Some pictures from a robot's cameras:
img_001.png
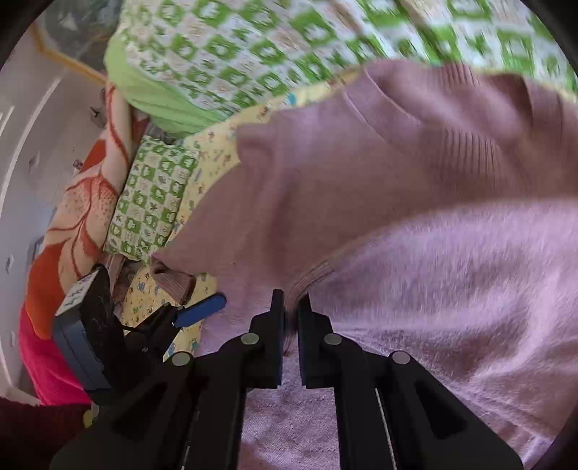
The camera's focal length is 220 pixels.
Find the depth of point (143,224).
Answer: 0.483m
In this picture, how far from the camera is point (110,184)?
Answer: 0.436m
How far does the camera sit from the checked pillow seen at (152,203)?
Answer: 0.474m
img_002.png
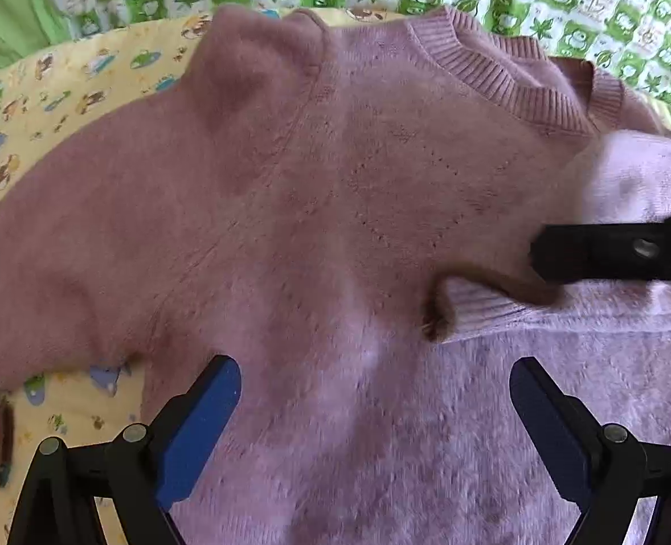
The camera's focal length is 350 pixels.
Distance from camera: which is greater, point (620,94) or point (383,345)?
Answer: Point (620,94)
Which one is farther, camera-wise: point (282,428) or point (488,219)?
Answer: Point (488,219)
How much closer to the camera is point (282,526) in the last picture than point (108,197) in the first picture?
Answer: 0.336m
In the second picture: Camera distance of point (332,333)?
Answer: 0.129m
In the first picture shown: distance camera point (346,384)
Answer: 0.055m
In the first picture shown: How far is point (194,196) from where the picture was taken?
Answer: 0.395m
